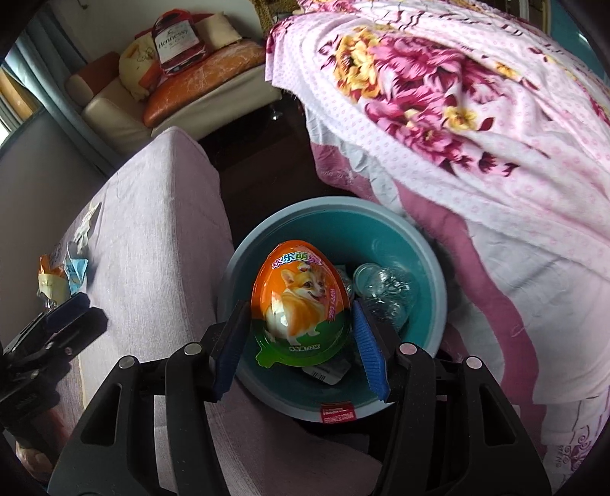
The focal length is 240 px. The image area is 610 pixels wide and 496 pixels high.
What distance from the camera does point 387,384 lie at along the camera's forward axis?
0.07m

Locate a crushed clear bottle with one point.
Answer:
[385,294]

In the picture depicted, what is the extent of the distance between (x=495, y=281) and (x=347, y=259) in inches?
8.54

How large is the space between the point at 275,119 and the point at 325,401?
50.45 inches

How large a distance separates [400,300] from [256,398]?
19.6cm

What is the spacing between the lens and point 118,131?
72.4 cm

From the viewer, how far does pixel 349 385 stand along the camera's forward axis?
0.24 m

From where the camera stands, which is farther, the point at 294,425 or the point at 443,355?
the point at 443,355

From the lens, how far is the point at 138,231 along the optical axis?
0.838 ft

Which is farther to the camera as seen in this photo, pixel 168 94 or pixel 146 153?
pixel 168 94

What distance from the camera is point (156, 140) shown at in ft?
1.20

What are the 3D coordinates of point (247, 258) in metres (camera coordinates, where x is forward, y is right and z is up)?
(0.265, -0.062, -0.014)

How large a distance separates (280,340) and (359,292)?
21.7 cm

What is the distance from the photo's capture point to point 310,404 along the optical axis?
189 mm

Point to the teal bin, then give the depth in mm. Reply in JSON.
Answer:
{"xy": [244, 260], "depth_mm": 263}

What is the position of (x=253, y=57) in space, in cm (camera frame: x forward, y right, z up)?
(75.2, -20.4, 81.5)

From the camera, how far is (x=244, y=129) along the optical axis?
1.18m

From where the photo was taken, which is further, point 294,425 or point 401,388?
point 294,425

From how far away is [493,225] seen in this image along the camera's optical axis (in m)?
0.13

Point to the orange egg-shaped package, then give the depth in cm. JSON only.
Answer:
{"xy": [301, 301], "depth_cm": 10.4}
